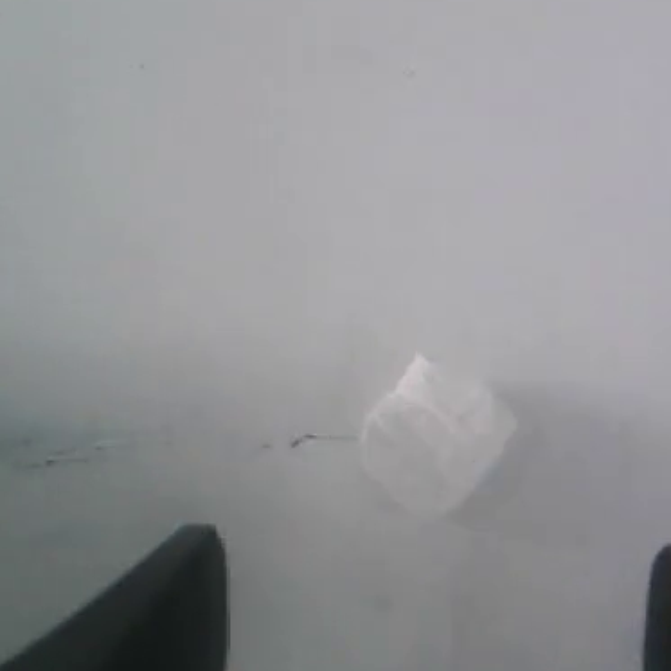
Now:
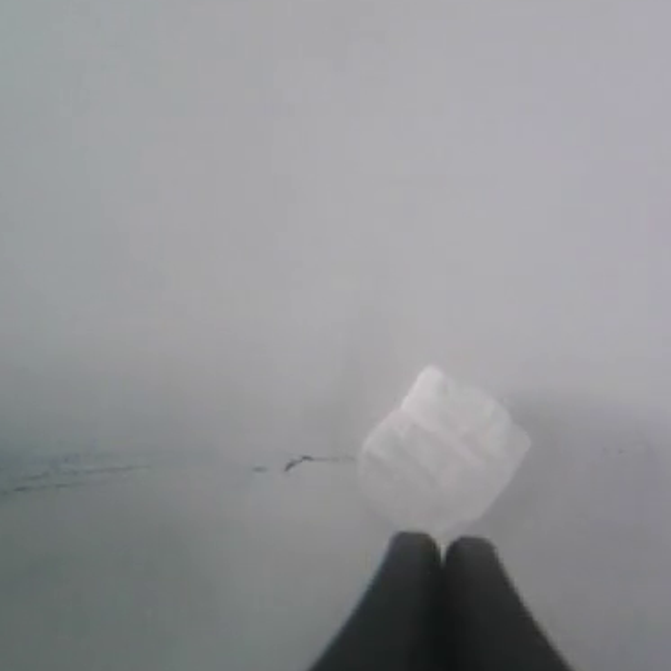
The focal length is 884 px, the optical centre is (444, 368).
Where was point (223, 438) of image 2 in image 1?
[235, 417]
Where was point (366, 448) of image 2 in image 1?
[368, 424]
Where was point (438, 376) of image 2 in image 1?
[426, 365]
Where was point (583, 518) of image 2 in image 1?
[565, 493]
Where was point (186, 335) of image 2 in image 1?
[201, 323]
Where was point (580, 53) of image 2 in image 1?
[564, 66]
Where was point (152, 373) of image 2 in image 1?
[169, 357]
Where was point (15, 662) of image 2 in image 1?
[44, 620]
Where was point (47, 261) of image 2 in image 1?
[74, 255]
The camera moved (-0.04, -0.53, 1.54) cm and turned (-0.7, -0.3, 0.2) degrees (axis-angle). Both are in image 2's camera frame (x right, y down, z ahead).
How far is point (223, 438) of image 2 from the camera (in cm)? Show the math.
In image 1: (235, 417)
Lens distortion: small
Corrected for the turn = (235, 417) rotated by (0.7, 0.3, -0.2) degrees = (240, 407)
Shift in y = 407 - 438 = -31 px
Pixels from centre = 407 - 368 = 39 px
Depth = (focal length · move down - pixels from centre · move ahead) / shift = (884 · (-0.53) - 39 · 1.54) / (-31) = (-468.52 - 60.06) / (-31) = -528.58 / (-31) = 17.1 cm
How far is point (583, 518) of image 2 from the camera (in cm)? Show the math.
In image 1: (565, 493)
Lens distortion: small
Corrected for the turn = (565, 493) rotated by (0.7, 0.3, -0.2) degrees = (570, 482)
Shift in y = 482 - 518 = -36 px
Pixels from centre = 482 - 368 = 114 px
Depth = (focal length · move down - pixels from centre · move ahead) / shift = (884 · (-0.53) - 114 · 1.54) / (-36) = (-468.52 - 175.56) / (-36) = -644.08 / (-36) = 17.9 cm
